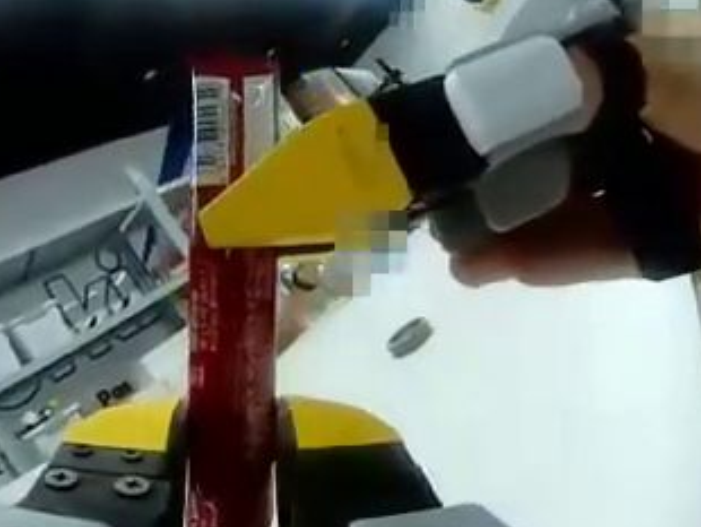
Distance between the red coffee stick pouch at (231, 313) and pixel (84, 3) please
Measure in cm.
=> 269.3 cm.
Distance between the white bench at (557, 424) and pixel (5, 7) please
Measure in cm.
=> 252.6 cm.
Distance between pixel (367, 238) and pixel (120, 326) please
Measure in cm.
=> 311.3 cm.
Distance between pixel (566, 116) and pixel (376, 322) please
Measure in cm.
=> 98.7 cm.
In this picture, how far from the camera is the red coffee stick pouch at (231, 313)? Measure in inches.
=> 4.3 in.
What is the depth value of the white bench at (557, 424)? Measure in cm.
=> 34.4 cm.
